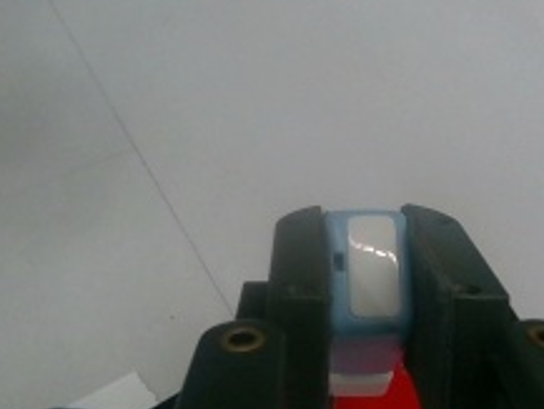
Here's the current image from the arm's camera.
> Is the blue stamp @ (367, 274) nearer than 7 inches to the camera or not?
yes
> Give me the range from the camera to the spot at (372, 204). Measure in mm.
215 millimeters
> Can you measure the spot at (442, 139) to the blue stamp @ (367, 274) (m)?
0.162 meters
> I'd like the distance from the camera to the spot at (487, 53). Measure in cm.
27.3 centimeters
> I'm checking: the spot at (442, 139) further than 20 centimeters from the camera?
yes
